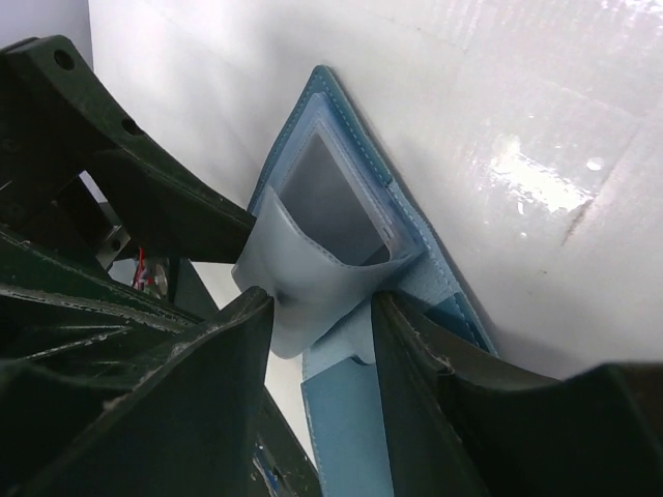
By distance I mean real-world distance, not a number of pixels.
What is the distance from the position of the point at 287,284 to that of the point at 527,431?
111 millimetres

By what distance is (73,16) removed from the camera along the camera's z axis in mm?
510

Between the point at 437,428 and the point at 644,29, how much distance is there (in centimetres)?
8.8

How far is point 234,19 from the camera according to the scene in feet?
0.645

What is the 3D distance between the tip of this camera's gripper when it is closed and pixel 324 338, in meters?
0.037

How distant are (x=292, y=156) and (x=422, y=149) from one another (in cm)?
6.3

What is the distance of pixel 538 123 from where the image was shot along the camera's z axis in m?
0.099

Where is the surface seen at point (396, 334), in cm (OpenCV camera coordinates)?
(1.7, 2.1, 10.5)

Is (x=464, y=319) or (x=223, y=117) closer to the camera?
(x=464, y=319)

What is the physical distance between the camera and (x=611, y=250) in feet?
0.302

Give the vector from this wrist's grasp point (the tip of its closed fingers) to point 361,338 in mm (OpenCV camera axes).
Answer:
(14, 15, 11)

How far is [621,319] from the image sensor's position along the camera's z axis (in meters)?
0.094

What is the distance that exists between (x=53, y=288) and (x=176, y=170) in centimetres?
6.6

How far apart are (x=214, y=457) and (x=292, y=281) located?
7.3 centimetres

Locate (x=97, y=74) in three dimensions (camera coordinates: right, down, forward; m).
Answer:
(-0.271, -0.207, 0.452)

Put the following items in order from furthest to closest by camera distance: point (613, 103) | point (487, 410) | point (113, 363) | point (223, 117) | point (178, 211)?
point (223, 117)
point (178, 211)
point (113, 363)
point (613, 103)
point (487, 410)

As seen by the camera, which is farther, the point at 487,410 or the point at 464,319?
the point at 464,319

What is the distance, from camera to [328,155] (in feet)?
0.484

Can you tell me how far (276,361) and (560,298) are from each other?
17.1cm

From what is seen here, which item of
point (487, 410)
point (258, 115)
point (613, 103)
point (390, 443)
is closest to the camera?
point (487, 410)

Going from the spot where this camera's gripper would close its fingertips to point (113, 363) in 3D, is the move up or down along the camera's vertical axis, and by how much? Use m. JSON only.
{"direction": "down", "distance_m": 0.020}

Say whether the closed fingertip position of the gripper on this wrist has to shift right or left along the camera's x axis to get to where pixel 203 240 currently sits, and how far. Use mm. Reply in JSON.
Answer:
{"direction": "left", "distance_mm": 54}

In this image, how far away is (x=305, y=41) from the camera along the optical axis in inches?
6.26

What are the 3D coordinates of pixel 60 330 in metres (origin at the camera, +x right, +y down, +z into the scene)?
(-0.091, 0.026, 0.132)

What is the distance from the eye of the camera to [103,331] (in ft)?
0.428

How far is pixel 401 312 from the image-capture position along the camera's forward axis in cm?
11.3

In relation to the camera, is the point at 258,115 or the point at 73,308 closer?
the point at 73,308
